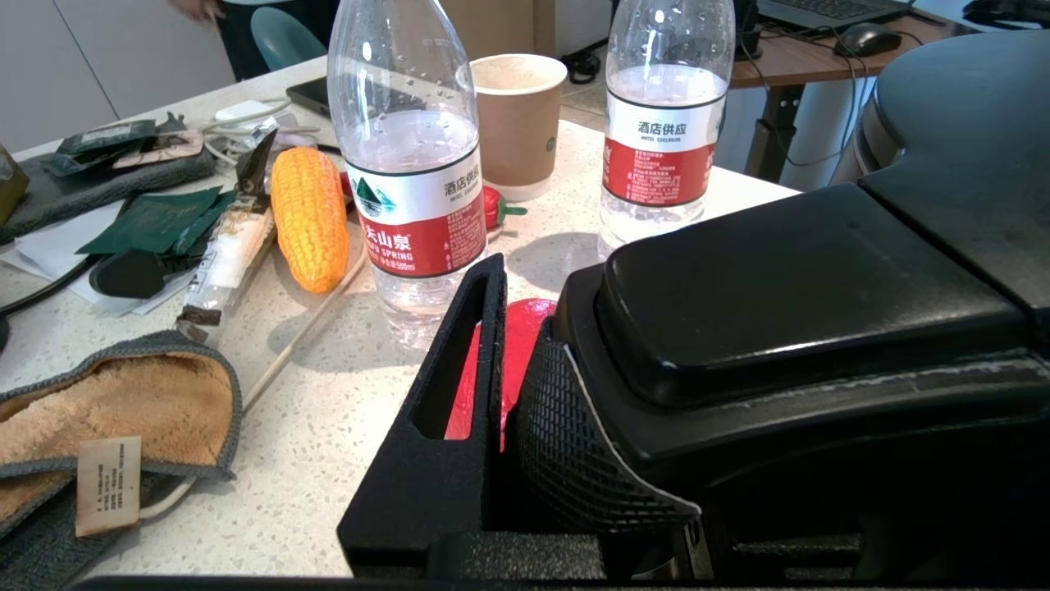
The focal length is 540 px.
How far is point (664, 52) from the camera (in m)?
0.258
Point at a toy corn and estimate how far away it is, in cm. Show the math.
Location: (309, 217)
Edges: (276, 225), (347, 213)
Size in the image = √((347 - 276)² + (225 - 213)²) = 72 px
Real size ≈ 4.5 cm
Distance from the camera = focal length · real size / size in the image = 540 · 4.5 / 72 = 33.8 cm
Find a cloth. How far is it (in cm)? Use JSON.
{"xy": [106, 419], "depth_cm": 22.5}
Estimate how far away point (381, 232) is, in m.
0.247
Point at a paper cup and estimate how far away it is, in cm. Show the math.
Location: (517, 124)
Edges: (517, 53), (532, 199)
Size in the image = √((532 - 517)² + (199 - 53)²) = 147 px
Real size ≈ 11.2 cm
Distance from the camera = focal length · real size / size in the image = 540 · 11.2 / 147 = 41.1 cm
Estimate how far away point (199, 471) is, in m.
0.234
